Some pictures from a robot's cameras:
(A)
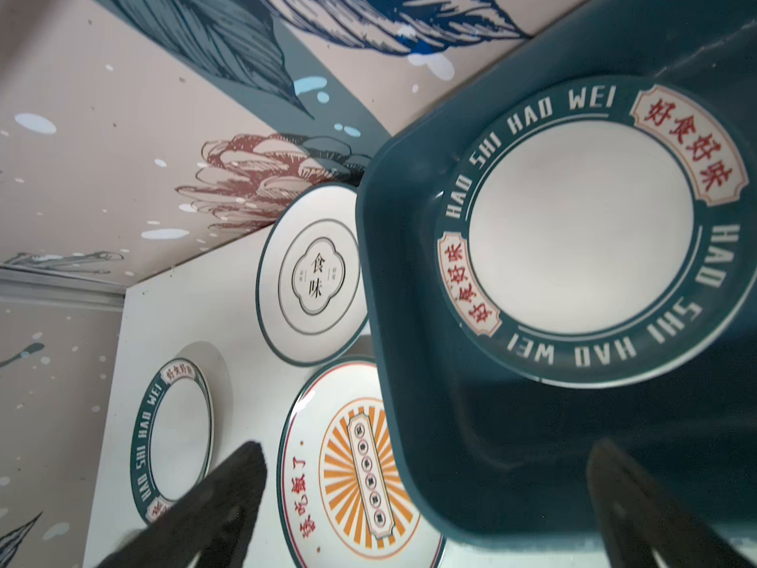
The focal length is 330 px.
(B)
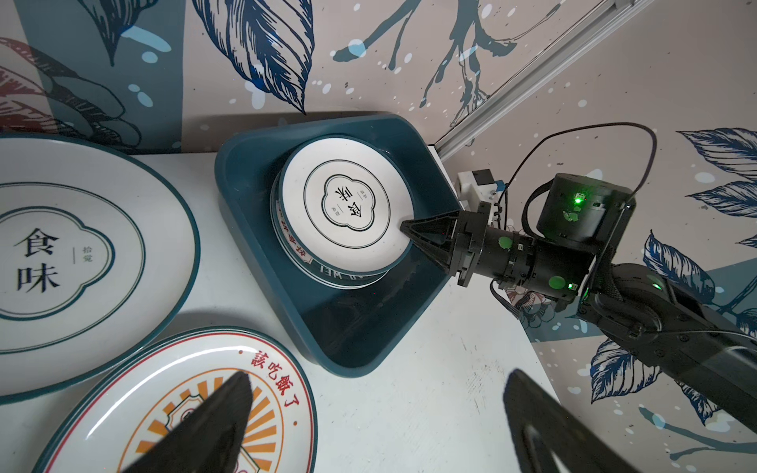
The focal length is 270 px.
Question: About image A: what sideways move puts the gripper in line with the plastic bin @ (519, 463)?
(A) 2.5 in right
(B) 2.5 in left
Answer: A

